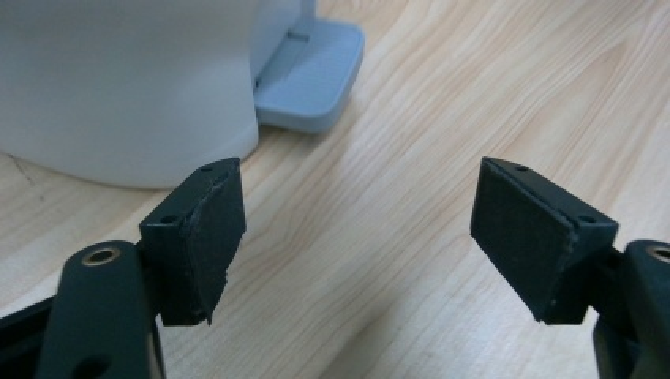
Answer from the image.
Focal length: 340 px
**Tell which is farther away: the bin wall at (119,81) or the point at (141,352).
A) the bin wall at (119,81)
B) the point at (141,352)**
A

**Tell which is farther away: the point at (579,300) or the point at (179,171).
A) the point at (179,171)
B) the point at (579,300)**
A

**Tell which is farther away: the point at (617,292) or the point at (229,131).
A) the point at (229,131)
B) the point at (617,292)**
A

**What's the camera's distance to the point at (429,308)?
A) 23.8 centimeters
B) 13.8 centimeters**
B

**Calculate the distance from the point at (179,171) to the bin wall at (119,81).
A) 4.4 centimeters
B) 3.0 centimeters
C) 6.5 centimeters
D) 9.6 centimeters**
A

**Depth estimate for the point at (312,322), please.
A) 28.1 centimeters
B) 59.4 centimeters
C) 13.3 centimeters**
C

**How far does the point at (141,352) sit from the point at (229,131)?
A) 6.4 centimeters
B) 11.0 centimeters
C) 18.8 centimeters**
B

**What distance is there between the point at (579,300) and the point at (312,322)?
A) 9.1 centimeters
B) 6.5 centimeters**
A

